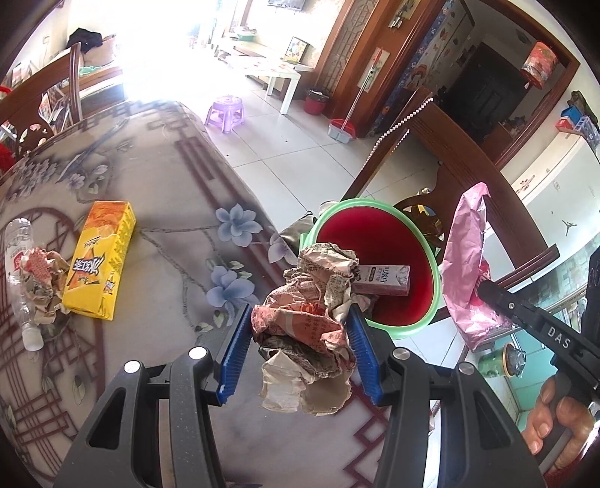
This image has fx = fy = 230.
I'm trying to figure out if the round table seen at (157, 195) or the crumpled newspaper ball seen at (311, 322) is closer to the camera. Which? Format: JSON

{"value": "crumpled newspaper ball"}

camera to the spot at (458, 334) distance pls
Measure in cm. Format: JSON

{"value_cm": 124.9}

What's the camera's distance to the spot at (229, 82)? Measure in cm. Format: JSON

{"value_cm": 203.5}

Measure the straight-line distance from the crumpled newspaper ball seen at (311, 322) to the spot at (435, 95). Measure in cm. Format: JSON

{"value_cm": 364.4}

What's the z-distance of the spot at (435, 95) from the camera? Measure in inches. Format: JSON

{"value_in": 88.8}

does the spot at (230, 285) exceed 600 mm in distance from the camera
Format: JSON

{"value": false}

